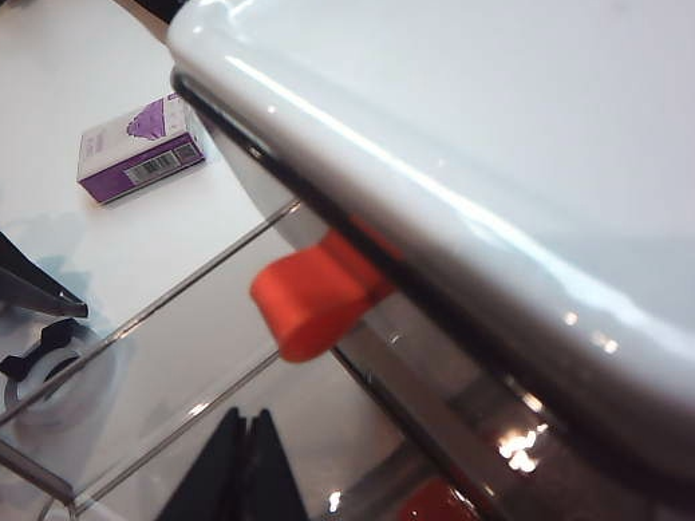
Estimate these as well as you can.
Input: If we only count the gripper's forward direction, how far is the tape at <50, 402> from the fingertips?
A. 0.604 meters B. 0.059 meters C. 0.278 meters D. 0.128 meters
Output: D
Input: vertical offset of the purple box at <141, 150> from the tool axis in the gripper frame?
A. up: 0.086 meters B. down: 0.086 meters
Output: B
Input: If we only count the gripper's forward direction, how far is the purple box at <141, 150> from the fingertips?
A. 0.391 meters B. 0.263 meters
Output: B
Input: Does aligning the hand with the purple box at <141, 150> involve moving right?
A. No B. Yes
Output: A
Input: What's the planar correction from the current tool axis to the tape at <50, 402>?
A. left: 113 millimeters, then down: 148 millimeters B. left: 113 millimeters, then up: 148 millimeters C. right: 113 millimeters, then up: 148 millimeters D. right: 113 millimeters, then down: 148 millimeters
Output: A
